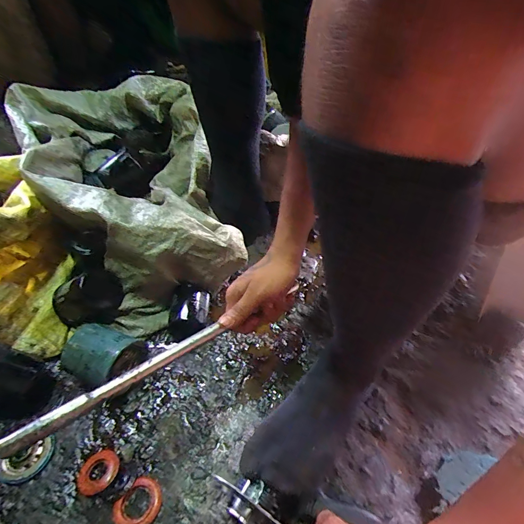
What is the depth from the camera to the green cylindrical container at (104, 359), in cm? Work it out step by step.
Opposite edges: (59, 357), (148, 357)
True size across the view ≈ 12.6 cm
Size in pixels = 148 − 59 = 89 px
Focal length ≈ 330 px
Depth = focal length × true size / size in pixels = 330 × 12.6 / 89 = 46.7 cm
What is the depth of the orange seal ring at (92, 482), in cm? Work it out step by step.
Opposite edges: (77, 492), (116, 453)
True size across the view ≈ 7.0 cm
Size in pixels = √((116 − 77)² + (492 − 453)²) = 55 px
Depth = focal length × true size / size in pixels = 330 × 7.0 / 55 = 42.0 cm
